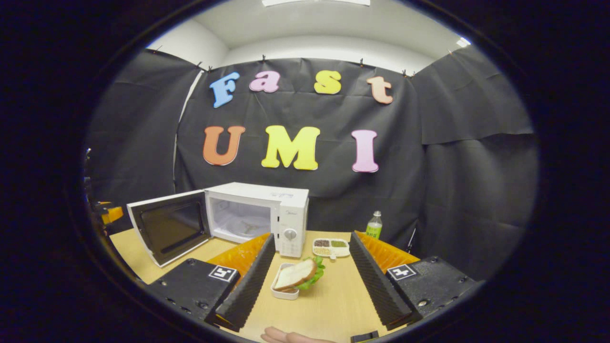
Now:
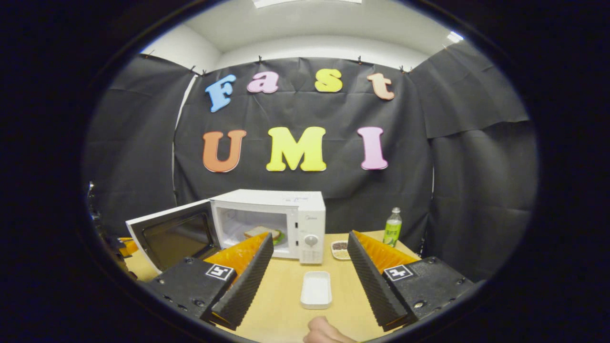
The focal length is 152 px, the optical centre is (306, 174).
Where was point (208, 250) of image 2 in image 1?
[198, 236]
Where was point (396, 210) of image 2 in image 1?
[377, 214]
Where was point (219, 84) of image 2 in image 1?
[223, 81]
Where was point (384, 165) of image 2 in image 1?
[374, 168]
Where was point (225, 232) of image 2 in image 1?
[216, 221]
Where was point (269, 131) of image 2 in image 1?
[267, 129]
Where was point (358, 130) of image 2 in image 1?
[352, 133]
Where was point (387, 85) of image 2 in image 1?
[386, 88]
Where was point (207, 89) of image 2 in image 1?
[211, 85]
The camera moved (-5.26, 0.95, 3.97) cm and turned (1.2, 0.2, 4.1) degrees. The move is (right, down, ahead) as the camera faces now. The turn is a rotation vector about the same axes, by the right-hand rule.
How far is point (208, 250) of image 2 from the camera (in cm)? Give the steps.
Match in image 1: (198, 236)
Lens distortion: too large to triangulate
Depth ≈ 38.4 cm
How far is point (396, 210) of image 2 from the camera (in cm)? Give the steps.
Match in image 1: (377, 214)
Lens distortion: too large to triangulate
Depth ≈ 49.2 cm
